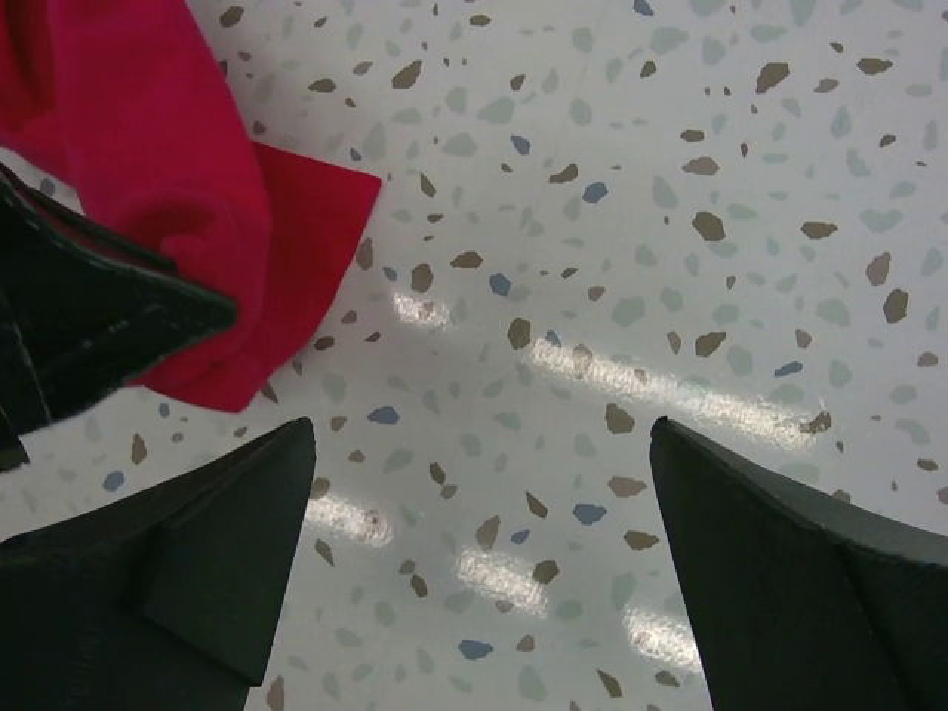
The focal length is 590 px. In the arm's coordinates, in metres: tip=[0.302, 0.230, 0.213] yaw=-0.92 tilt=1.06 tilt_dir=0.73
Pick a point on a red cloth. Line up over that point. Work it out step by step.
Red cloth: pixel (116, 102)
Spot straight below the gripper: (530, 454)
Offset right in the image: about -0.178 m
Offset up in the image: about 0.156 m
Image right, in the arm's axes = (cos(yaw), sin(yaw)) = (cos(-0.92), sin(-0.92)) = (0.606, -0.796)
Image up, in the arm's axes = (-sin(yaw), cos(yaw)) = (0.796, 0.606)
Move = offset right * image right + offset up * image up = -0.178 * (0.606, -0.796) + 0.156 * (0.796, 0.606) = (0.016, 0.236) m
New position = tip + move = (0.302, 0.230) + (0.016, 0.236) = (0.318, 0.466) m
Distance to move = sqrt(0.016^2 + 0.236^2) = 0.237 m
Already lined up (within 0.02 m)? 0.237 >= 0.02, so no
